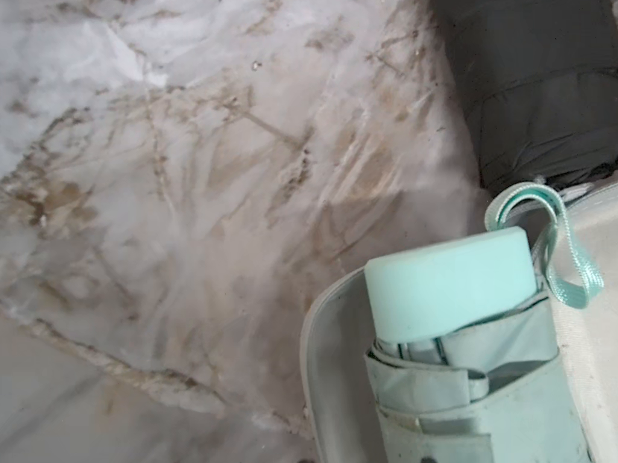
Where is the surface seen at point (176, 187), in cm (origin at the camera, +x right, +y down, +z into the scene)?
(-4.6, -1.4, 15.8)

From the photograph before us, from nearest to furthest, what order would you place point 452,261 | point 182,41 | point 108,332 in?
1. point 452,261
2. point 108,332
3. point 182,41

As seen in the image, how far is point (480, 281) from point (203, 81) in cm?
12.4

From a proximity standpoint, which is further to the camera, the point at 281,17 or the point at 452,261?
the point at 281,17

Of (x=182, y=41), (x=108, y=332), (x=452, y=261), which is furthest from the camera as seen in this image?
(x=182, y=41)

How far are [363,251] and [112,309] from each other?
0.089 m

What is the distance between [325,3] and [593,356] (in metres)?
0.181

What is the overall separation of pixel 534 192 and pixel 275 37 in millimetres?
116

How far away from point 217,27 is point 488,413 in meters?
0.161

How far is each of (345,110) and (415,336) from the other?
9.5cm

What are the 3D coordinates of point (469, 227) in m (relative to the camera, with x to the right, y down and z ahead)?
(0.068, -0.001, 0.162)

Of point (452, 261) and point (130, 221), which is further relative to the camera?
point (130, 221)

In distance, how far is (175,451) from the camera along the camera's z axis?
0.142 metres

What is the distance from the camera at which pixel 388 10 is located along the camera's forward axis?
177mm

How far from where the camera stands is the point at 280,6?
17.4cm

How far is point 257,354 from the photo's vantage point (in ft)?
0.489

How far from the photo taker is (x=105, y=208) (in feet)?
0.510

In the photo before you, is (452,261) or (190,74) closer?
(452,261)

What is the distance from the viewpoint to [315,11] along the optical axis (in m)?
0.174

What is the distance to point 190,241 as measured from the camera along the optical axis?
0.155 m

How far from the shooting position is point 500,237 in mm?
110

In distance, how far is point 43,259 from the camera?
15.1 cm

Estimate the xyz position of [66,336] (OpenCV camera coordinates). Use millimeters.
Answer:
(-78, 33, 147)
